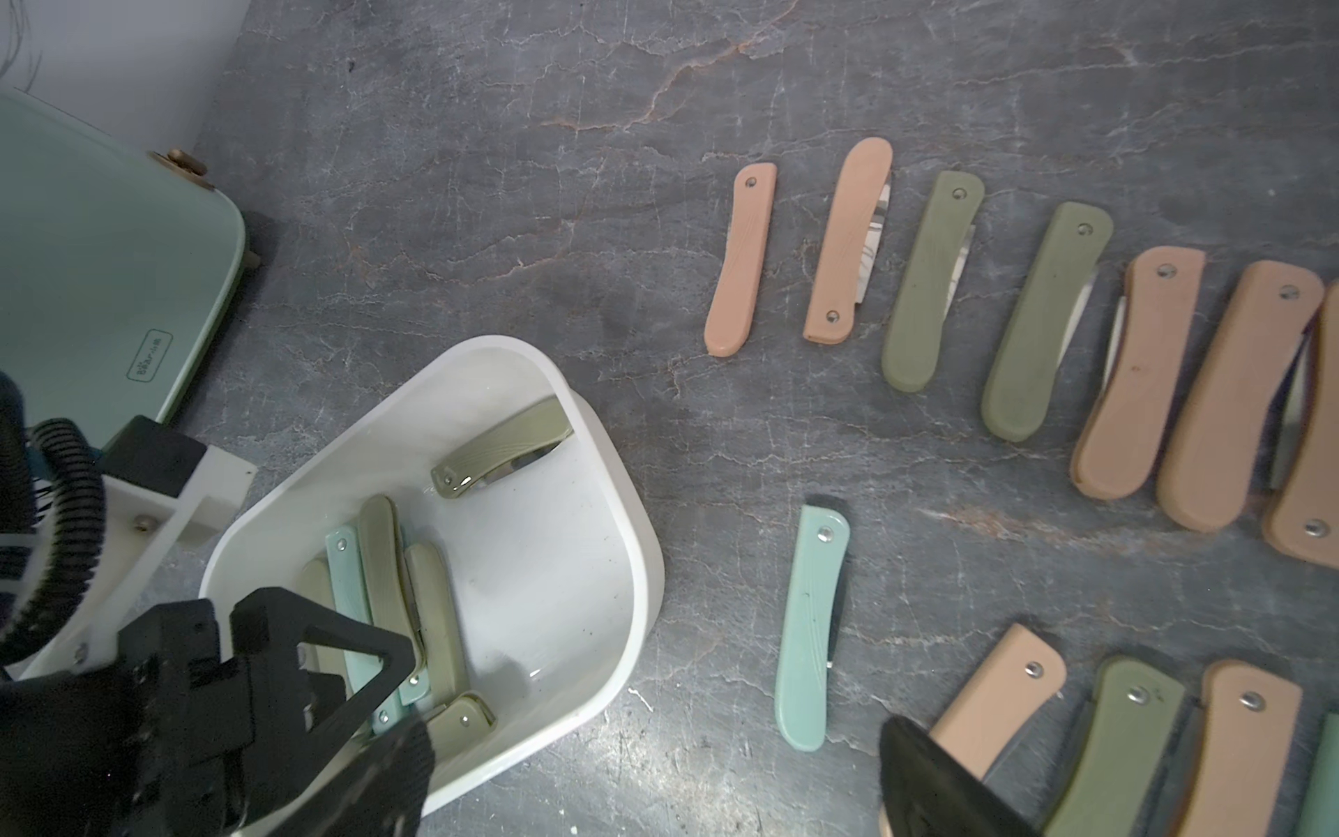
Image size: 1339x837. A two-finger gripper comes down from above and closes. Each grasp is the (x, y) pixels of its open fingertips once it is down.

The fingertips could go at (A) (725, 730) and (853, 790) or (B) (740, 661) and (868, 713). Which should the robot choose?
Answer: B

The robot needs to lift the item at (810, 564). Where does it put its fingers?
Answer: [[767, 596], [855, 603]]

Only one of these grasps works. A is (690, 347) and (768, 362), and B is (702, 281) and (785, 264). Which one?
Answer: B

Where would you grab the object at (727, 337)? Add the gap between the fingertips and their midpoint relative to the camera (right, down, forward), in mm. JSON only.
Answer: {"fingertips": [[708, 262], [785, 266]], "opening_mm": 42, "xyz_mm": [49, -77, 252]}

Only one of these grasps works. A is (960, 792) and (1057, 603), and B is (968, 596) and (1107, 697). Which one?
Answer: A

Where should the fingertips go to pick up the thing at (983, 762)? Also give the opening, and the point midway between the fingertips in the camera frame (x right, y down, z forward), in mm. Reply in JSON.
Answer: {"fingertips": [[953, 769], [1050, 617]], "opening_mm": 69, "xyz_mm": [140, 103, 188]}

